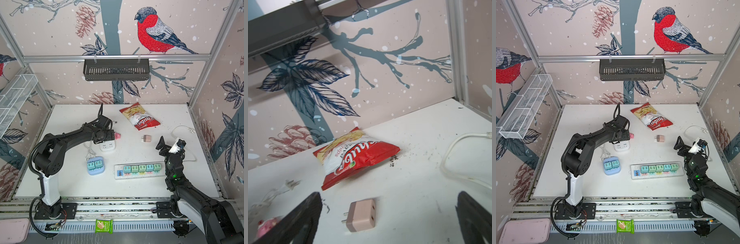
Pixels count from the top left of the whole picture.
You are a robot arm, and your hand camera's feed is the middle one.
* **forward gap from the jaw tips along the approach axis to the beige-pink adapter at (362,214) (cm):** 8.5
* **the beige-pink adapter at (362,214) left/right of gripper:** left
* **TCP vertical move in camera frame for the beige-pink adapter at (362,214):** down
